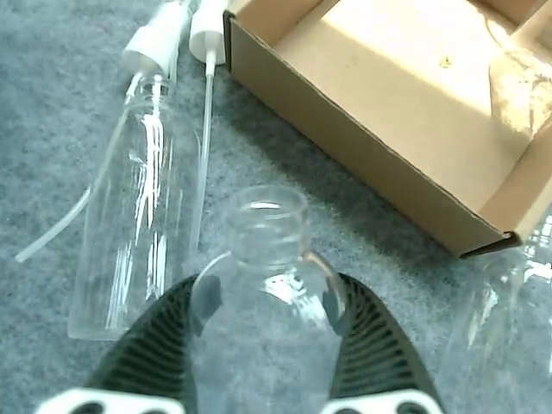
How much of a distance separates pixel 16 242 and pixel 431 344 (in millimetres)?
186

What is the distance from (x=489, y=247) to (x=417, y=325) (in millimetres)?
46

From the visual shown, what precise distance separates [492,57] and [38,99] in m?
0.245

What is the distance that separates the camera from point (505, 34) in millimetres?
232

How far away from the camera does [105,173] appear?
0.182 m

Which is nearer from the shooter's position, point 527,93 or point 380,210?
point 380,210

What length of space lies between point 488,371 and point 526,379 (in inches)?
0.70

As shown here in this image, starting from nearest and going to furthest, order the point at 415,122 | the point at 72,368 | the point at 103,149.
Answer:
the point at 72,368 < the point at 103,149 < the point at 415,122

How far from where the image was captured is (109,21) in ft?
0.687

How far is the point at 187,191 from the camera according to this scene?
184 mm

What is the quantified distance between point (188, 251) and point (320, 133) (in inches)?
3.20

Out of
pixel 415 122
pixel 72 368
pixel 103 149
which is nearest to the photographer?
pixel 72 368

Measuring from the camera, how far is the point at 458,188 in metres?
0.196

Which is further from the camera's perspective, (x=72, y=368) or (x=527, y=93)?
(x=527, y=93)

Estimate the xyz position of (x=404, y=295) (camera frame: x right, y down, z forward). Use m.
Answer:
(0.054, 0.040, 0.178)

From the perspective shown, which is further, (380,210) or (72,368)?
(380,210)

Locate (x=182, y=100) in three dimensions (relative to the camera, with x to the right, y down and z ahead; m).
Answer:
(-0.053, -0.055, 0.199)

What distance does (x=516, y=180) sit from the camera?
0.186m

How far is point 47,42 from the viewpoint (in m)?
0.202

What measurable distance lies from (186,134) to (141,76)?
1.51 inches

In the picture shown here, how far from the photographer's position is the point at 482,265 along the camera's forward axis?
7.34 inches

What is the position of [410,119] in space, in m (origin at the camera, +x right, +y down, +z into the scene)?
(0.066, -0.047, 0.207)

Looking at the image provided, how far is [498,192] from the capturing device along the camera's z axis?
19.4 centimetres
